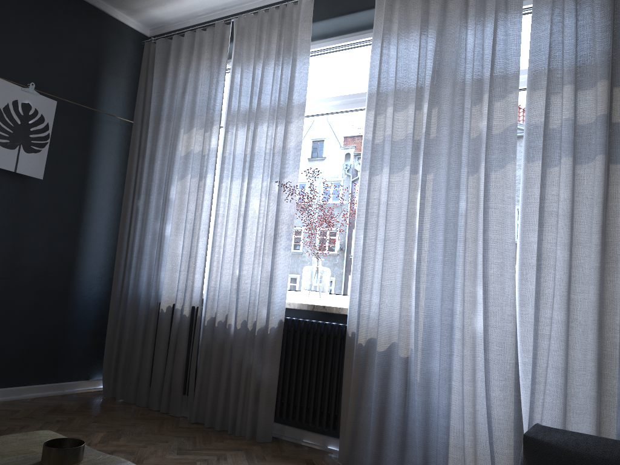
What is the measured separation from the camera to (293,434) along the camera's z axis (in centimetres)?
327

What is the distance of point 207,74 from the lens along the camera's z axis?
3.89 m

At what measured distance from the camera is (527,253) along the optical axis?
99.1 inches

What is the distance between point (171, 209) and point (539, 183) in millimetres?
2526

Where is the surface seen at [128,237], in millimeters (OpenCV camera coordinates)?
(-1392, -31, 4106)

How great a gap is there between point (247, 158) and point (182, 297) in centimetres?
107

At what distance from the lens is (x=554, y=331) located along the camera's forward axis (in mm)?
2425

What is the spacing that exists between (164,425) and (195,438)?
31cm

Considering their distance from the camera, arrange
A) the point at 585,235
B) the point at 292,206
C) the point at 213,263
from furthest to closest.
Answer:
1. the point at 213,263
2. the point at 292,206
3. the point at 585,235

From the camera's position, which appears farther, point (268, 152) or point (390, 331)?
point (268, 152)

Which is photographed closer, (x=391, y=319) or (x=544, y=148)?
(x=544, y=148)

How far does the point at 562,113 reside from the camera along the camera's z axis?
8.23ft

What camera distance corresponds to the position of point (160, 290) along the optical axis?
12.8 feet

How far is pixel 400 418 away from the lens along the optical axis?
2.69m

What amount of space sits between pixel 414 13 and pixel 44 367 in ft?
11.3

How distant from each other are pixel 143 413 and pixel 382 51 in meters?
2.77

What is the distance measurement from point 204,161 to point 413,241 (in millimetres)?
1684

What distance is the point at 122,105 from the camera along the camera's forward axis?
437 centimetres

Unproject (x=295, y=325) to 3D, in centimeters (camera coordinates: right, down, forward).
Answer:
(-9, 51, 322)

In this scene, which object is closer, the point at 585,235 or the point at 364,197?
the point at 585,235

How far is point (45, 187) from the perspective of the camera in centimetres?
384

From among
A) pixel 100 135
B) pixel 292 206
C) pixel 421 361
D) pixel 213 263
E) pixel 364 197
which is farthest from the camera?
pixel 100 135

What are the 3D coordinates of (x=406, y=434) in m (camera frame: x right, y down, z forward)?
(0.49, 0.97, 2.71)
